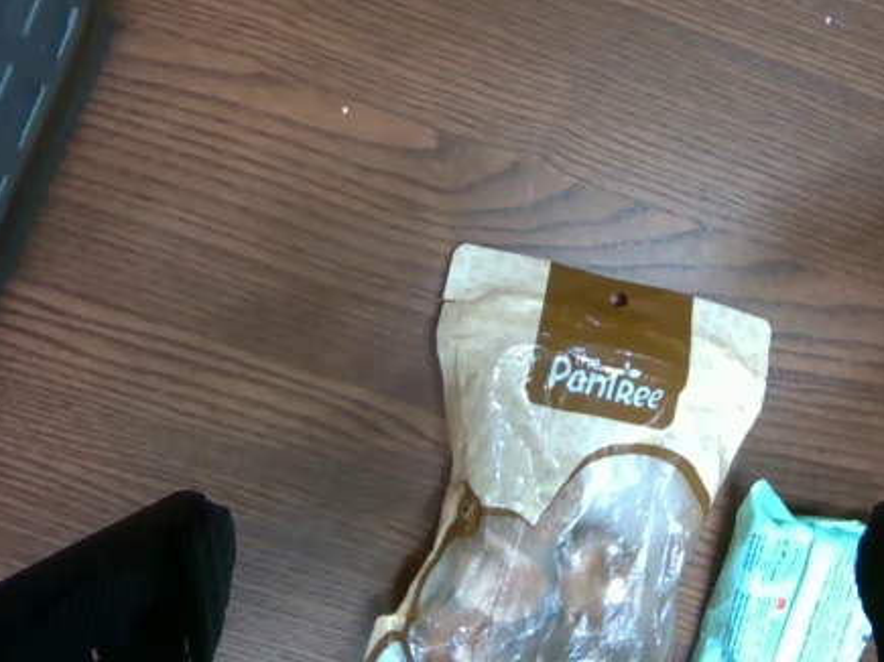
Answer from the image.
- How much further along its pointing direction must the tool tip go to reach the level of the teal packet seen at (793, 579), in inches? Digits only.
= 5.3
- Looking at this photo, what's the depth of the PanTree snack pouch seen at (596, 437), in inches? Digits only.
= 11.2
- Give the two-axis move, ignoring depth, that centers the gripper on the teal packet seen at (793, 579). [inches] Digits only. Use signs: + is right and down.
= [+4.4, +6.5]
- How far is the PanTree snack pouch seen at (596, 437) laterally from where the fingertips are, in inches? Digits only. Use signs: + is right.
= +1.0
